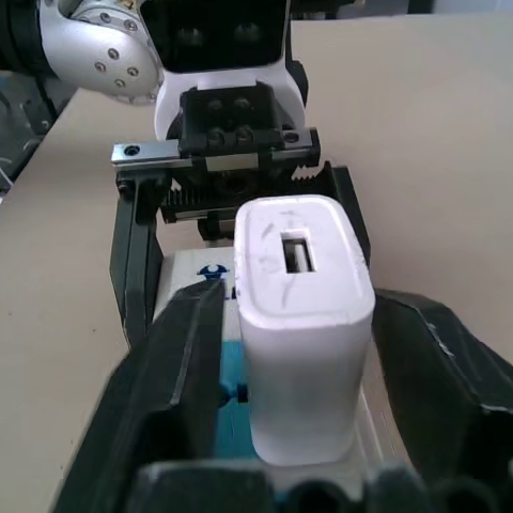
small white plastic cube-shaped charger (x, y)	[302, 337]
